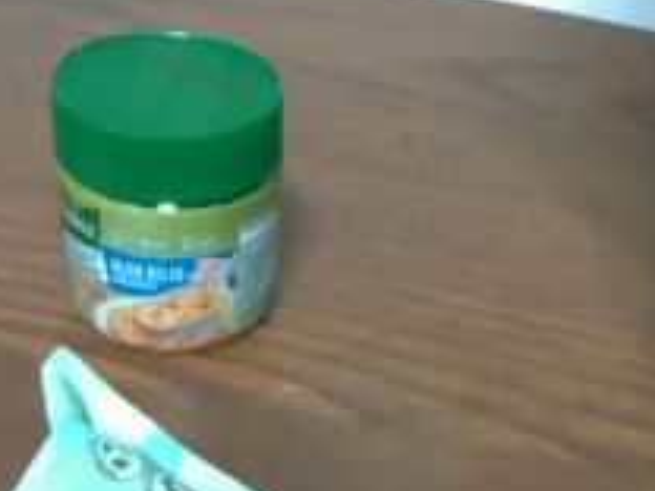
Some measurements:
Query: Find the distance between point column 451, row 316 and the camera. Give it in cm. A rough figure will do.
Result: 37 centimeters.
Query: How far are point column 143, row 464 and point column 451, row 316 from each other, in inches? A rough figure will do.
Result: 6 inches.
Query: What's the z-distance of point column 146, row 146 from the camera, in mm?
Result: 299 millimeters.
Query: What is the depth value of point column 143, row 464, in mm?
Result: 249 millimeters.
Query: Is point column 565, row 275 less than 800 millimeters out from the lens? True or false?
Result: True.
